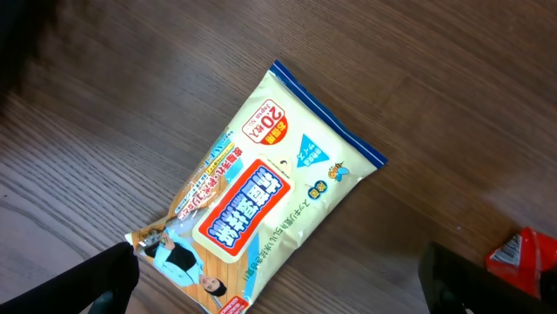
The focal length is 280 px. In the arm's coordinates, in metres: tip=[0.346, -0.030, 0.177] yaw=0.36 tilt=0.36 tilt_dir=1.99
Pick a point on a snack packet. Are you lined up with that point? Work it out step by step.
Snack packet: at (287, 161)
Going straight down, the gripper lands at: (281, 178)
Offset right in the picture ≈ 0.005 m
Offset up in the picture ≈ 0.014 m
Picture right, in the arm's axes = (cos(yaw), sin(yaw)) = (cos(0.36), sin(0.36)) = (0.936, 0.352)
Picture up, in the arm's axes = (-sin(yaw), cos(yaw)) = (-0.352, 0.936)
Move = offset right × picture right + offset up × picture up = 0.005 × (0.936, 0.352) + 0.014 × (-0.352, 0.936) = (0.000, 0.015) m
Target = tip + move = (0.346, -0.030) + (0.000, 0.015) = (0.346, -0.015) m
Distance to move = √(0.000² + 0.015²) = 0.015 m
Lined up (within 0.02 m)? 0.015 < 0.02, so yes
